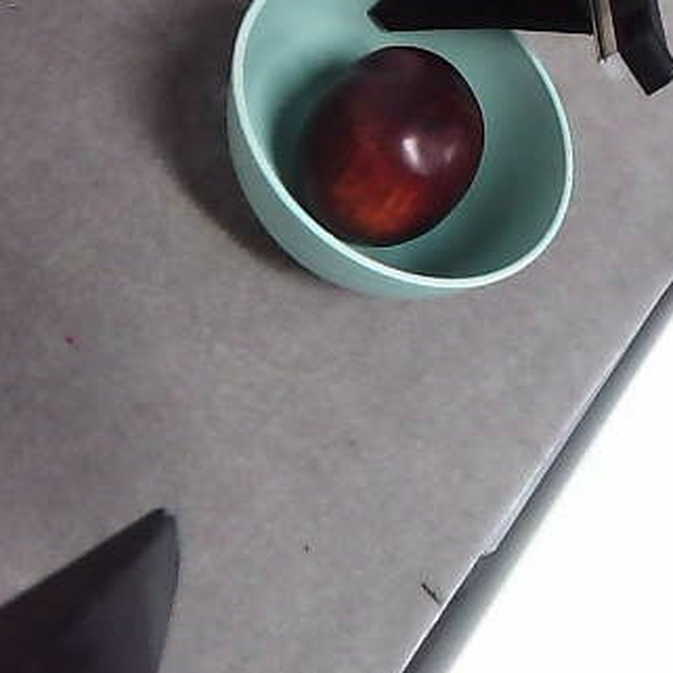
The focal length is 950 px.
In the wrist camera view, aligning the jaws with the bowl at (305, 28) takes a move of 5.1 cm left and 4.5 cm up.
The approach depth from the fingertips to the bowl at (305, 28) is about 23.3 cm.
